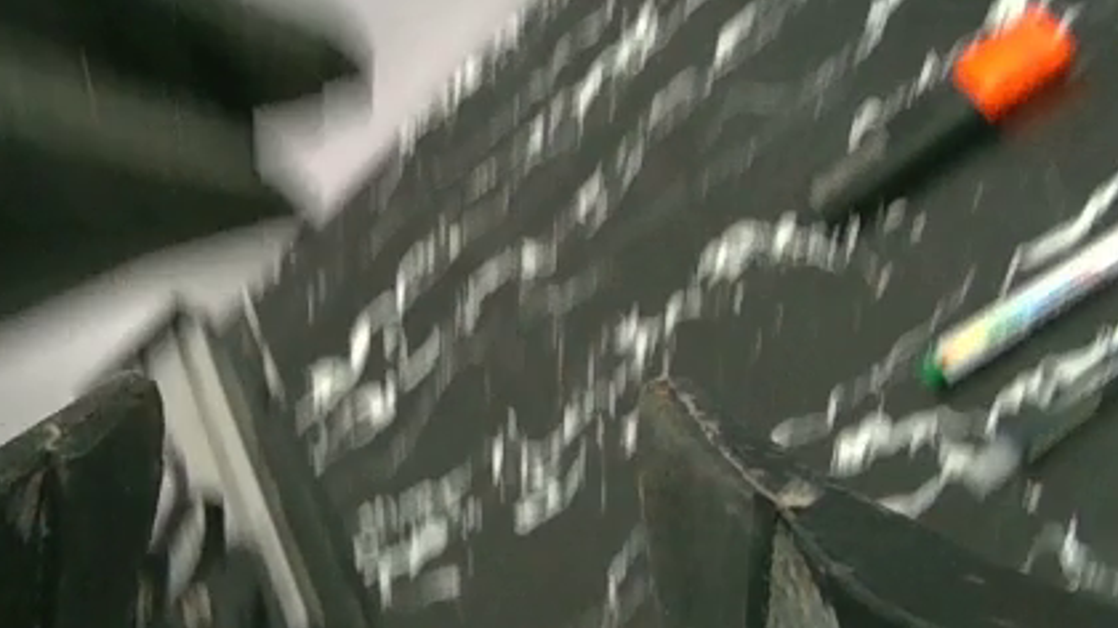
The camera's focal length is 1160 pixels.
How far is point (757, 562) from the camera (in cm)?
9.1
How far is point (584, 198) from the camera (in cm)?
53.8
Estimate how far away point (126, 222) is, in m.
0.139
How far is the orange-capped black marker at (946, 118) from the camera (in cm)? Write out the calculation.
Actual size ≈ 10.4 cm
Endpoints: (829, 216), (1060, 24)
Size in pixels = √((1060 − 829)² + (216 − 24)²) = 300 px
Distance = focal length × actual size / size in pixels = 1160 × 10.4 / 300 = 40.2 cm
